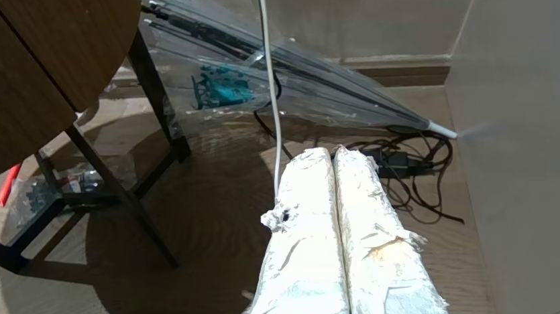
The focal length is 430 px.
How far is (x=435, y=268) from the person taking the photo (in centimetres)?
71.4

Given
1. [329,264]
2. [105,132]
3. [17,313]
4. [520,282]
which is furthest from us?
[105,132]

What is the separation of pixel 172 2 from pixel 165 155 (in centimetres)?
26.7

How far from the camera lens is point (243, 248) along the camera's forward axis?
75.0 cm

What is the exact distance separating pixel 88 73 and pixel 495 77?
1.843 ft

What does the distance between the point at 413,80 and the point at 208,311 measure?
612mm

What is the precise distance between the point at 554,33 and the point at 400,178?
367 millimetres

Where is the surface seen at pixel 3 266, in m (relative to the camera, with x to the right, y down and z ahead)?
(-0.461, 0.183, 0.719)

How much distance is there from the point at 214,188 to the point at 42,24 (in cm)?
52.2

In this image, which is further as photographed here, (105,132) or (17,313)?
(105,132)

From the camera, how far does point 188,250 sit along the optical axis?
29.71 inches

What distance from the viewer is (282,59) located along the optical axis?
0.768 meters

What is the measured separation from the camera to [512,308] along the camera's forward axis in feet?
1.962

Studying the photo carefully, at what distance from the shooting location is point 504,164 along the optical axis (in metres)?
0.622

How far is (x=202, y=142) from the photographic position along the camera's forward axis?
863 millimetres

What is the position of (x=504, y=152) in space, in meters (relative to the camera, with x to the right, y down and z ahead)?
(0.329, -0.007, 0.622)

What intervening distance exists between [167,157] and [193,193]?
84 mm

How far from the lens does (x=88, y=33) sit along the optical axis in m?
0.358

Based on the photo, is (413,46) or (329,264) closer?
(329,264)

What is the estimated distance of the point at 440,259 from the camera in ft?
2.351

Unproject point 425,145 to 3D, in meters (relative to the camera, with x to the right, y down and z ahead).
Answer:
(0.280, -0.021, 0.826)

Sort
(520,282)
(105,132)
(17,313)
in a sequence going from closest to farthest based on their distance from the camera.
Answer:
1. (520,282)
2. (17,313)
3. (105,132)
